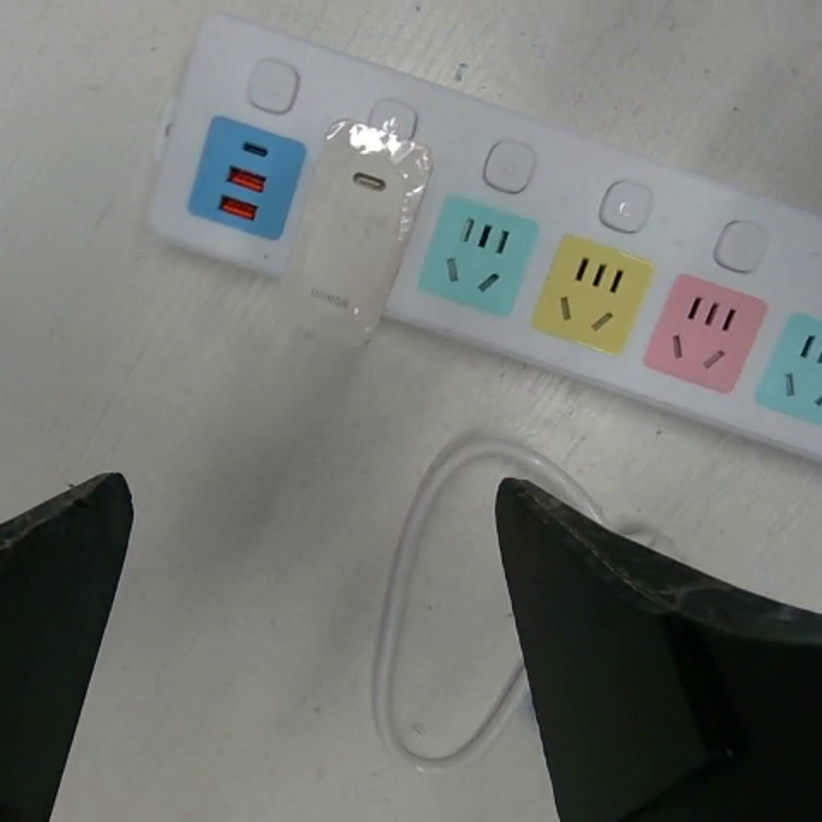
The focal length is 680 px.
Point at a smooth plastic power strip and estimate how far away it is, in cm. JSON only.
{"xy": [577, 257], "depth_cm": 22.9}
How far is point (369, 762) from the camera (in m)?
0.300
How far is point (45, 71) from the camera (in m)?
0.254
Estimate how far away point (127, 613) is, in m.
0.292
